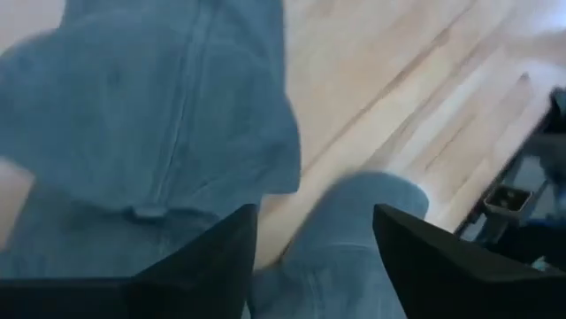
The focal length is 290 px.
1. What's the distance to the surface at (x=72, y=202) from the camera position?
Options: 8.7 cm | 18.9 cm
18.9 cm
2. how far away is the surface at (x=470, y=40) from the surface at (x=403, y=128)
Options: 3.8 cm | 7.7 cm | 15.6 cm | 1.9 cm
15.6 cm
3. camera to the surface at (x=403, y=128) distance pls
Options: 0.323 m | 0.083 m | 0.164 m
0.323 m
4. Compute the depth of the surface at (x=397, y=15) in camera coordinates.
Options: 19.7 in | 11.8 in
11.8 in
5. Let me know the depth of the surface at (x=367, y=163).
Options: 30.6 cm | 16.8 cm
30.6 cm
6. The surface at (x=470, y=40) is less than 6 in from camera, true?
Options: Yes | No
No
